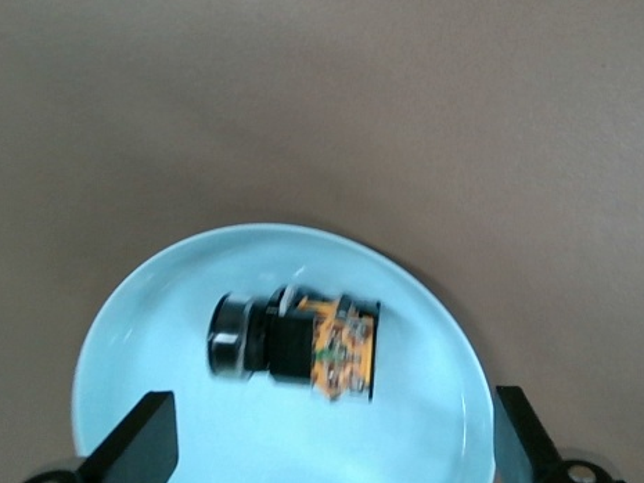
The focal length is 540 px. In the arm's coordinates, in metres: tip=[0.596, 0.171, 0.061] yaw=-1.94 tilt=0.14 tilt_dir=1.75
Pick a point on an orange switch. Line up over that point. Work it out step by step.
Orange switch: at (298, 343)
Spot straight below the gripper: (361, 331)
Gap right in the picture: about -0.025 m
Gap up in the picture: about -0.004 m
Picture right, in the arm's axes = (cos(yaw), sin(yaw)) = (cos(-1.94), sin(-1.94)) = (-0.361, -0.933)
Picture up, in the arm's axes = (-sin(yaw), cos(yaw)) = (0.933, -0.361)
Move = gap right * picture right + gap up * picture up = -0.025 * (-0.361, -0.933) + (-0.004) * (0.933, -0.361) = (0.005, 0.025) m
New position = tip + move = (0.596, 0.171) + (0.005, 0.025) = (0.601, 0.196) m
Length of the move = sqrt(0.005^2 + 0.025^2) = 0.025 m
Lined up already (within 0.02 m)? 0.025 >= 0.02, so no
